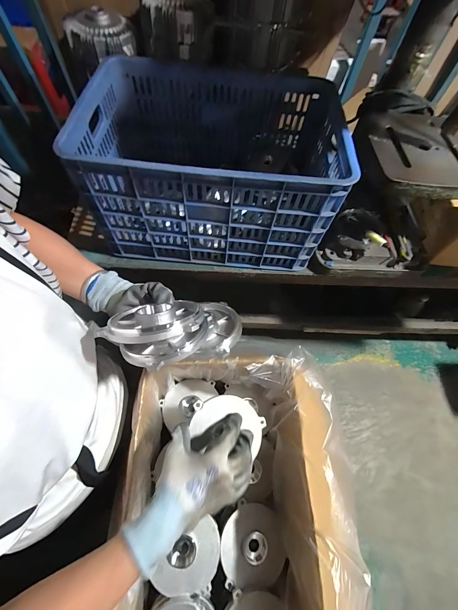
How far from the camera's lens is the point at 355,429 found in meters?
1.215

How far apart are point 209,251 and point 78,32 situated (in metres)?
0.711

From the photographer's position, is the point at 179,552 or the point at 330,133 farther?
the point at 330,133

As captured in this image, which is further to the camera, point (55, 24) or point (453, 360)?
point (453, 360)

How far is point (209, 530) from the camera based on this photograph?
0.413 meters

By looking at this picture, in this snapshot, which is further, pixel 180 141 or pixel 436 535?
pixel 436 535

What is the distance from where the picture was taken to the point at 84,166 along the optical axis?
1.648ft

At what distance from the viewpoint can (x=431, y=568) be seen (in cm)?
97.1

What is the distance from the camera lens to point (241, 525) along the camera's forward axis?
439 mm

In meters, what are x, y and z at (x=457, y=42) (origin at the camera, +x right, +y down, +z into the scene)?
(0.714, -0.819, 0.804)

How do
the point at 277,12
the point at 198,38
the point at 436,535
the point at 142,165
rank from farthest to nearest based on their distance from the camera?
1. the point at 436,535
2. the point at 198,38
3. the point at 277,12
4. the point at 142,165

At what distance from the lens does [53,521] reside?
0.352 metres

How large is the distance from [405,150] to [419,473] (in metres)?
1.330

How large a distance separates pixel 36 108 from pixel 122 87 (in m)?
0.732

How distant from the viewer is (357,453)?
3.839 feet

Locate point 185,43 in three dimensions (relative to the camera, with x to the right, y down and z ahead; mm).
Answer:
(-123, -741, 728)

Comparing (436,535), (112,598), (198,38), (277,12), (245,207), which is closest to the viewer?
(112,598)

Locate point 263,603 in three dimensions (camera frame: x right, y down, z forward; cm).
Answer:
(5.2, 45.6, 39.3)

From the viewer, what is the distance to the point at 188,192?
541 mm

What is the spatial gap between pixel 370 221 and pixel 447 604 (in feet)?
4.766

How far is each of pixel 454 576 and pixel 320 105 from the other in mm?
1689

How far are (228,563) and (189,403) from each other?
0.823 ft

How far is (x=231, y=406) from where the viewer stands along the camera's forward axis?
0.402m
